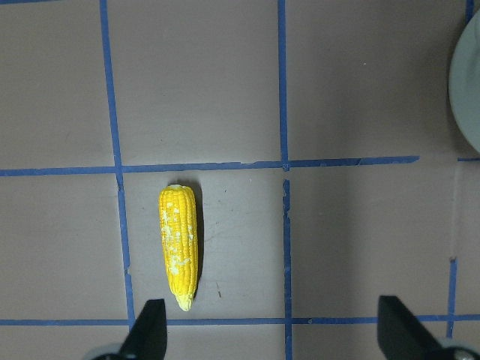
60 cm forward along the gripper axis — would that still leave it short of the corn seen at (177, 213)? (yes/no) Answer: No.
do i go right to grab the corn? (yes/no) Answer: No.
